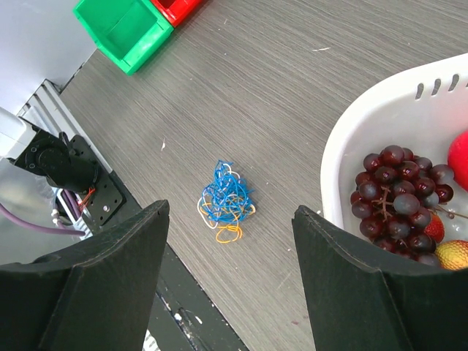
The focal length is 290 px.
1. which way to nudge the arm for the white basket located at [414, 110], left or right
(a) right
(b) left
(a)
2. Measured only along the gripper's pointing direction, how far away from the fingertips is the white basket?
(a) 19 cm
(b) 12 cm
(b)
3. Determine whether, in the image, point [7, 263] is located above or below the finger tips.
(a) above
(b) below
(b)
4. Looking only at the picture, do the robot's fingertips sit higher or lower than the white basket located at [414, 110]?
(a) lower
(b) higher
(a)
